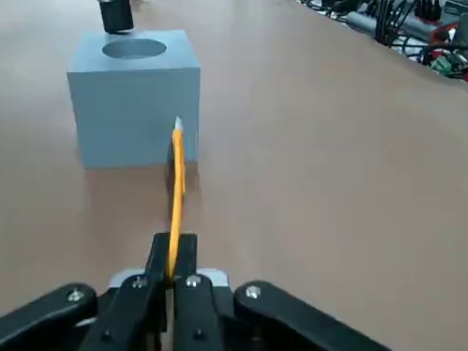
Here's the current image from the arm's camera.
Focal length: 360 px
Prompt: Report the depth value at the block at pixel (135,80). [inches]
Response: 9.5 in

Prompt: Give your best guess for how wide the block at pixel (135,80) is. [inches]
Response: 3.4 in

